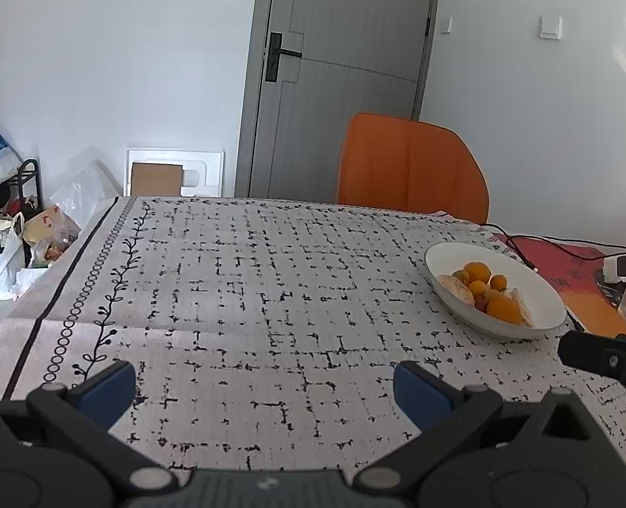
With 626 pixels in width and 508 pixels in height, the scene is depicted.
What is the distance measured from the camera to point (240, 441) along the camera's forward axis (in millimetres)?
245

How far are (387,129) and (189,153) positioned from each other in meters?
1.10

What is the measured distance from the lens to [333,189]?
2017 mm

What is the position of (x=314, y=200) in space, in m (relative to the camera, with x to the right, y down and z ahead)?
(0.012, -0.279, 2.019)

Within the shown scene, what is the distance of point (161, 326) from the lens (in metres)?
0.34

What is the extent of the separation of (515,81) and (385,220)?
1.03m

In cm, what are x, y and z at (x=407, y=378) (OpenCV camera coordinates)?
(3.3, 4.2, 12.6)

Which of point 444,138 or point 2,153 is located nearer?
point 444,138

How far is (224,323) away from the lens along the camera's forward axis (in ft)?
1.19

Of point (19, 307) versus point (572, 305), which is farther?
point (572, 305)

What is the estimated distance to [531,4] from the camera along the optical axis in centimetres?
105.7

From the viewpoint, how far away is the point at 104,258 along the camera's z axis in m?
0.42

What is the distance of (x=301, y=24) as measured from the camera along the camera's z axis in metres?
1.60

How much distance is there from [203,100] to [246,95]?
199 mm

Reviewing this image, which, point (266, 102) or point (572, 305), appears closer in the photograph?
point (572, 305)

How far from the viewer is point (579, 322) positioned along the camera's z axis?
46.9cm

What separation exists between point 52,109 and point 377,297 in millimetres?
1820

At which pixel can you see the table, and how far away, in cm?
(271, 288), 41.8 cm
